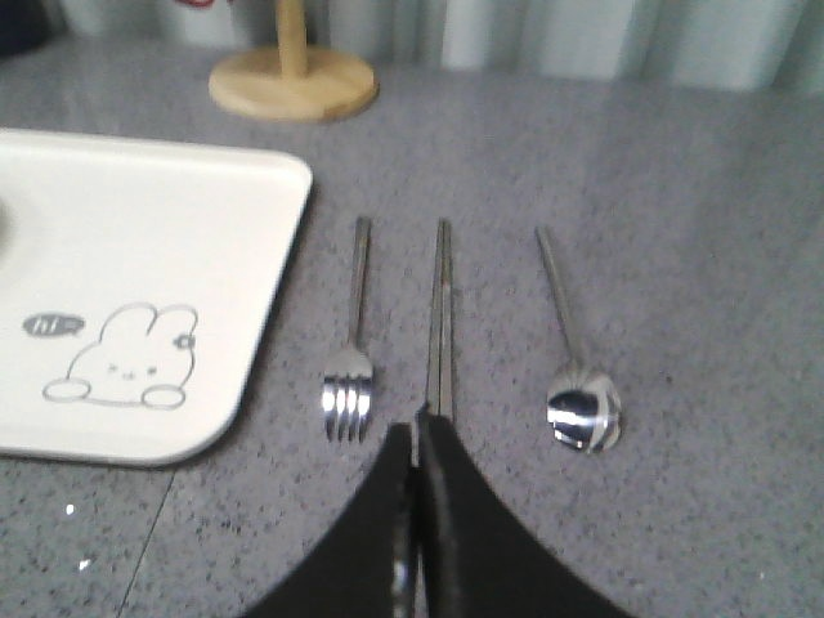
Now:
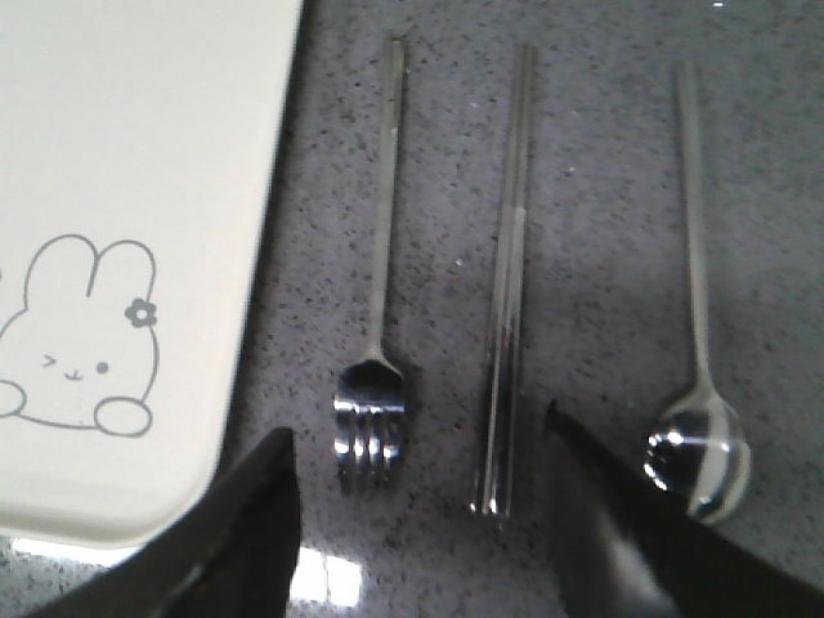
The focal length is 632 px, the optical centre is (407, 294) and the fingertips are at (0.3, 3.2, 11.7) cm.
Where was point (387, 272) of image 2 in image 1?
[358, 316]
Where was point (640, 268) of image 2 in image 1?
[529, 316]
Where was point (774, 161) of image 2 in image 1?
[605, 268]
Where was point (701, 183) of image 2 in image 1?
[560, 276]
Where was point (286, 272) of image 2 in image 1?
[289, 322]
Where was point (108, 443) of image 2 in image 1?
[150, 411]
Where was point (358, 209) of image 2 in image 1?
[339, 292]
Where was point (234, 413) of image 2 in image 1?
[247, 395]
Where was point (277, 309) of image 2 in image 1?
[281, 341]
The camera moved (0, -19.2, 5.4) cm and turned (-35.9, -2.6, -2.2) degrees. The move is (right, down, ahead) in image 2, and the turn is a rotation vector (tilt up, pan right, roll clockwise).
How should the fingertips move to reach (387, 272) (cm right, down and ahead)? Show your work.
Same point in image 1: (358, 316)
Lens distortion: small
With the camera's turn undone = (358, 316) rotated by (35.9, 2.6, 2.2) degrees = (389, -132)
Disparity in y = -132 - 272 = -404 px
Pixels from centre = -132 - 294 = -426 px
Depth = (focal length · move down - pixels from centre · move ahead) / disparity = (632 · (-19.2) - (-426) · 5.4) / (-404) = (-12134.4 - (-2300.4)) / (-404) = -9834 / (-404) = 24.3 cm
Right of the camera = (x - centre x) · depth / focal length = (387 - 407) · 24.3 / 632 = -0.8 cm
Down from the camera = (y - centre y) · depth / focal length = (272 - 294) · 24.3 / 632 = -0.8 cm
Offset = (right, down, depth) - fingertips = (-0.8, -0.8, 24.3) - (0.3, 3.2, 11.7) = (-1.1, -4.0, 12.6) cm
Would the fingertips close on that exact spot? no
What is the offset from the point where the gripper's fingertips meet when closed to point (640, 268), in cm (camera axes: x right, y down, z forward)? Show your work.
Same point in image 1: (529, 316)
Lens distortion: small
With the camera's turn undone = (529, 316) rotated by (35.9, 2.6, 2.2) degrees = (596, -126)
Disparity in y = -126 - 268 = -394 px
Pixels from centre = -126 - 294 = -420 px
Depth = (focal length · move down - pixels from centre · move ahead) / disparity = (632 · (-19.2) - (-420) · 5.4) / (-394) = (-12134.4 - (-2268)) / (-394) = -9866.4 / (-394) = 25.0 cm
Right of the camera = (x - centre x) · depth / focal length = (640 - 407) · 25.0 / 632 = 9.2 cm
Down from the camera = (y - centre y) · depth / focal length = (268 - 294) · 25.0 / 632 = -1.0 cm
Offset = (right, down, depth) - fingertips = (9.2, -1.0, 25.0) - (0.3, 3.2, 11.7) = (8.9, -4.2, 13.3) cm
Would the fingertips close on that exact spot? no
